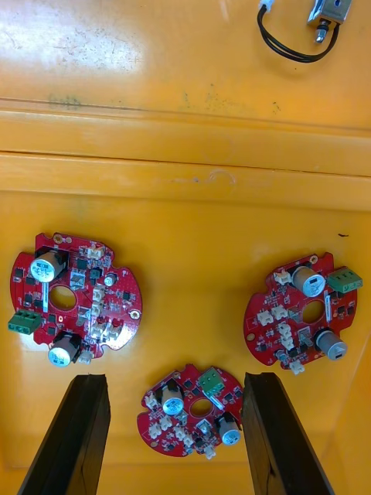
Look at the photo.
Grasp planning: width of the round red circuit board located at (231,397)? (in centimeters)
The round red circuit board located at (231,397) measures 9.0 cm across.
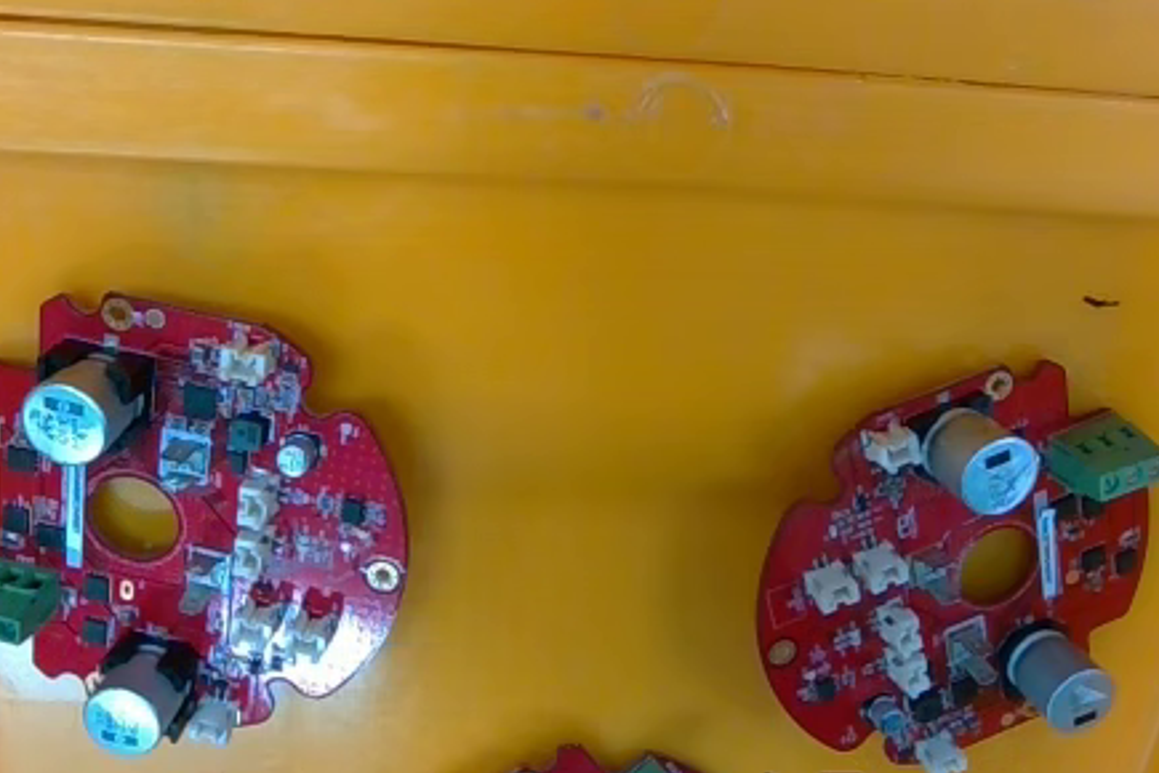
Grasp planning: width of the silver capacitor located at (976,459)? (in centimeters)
The silver capacitor located at (976,459) measures 2.1 cm across.
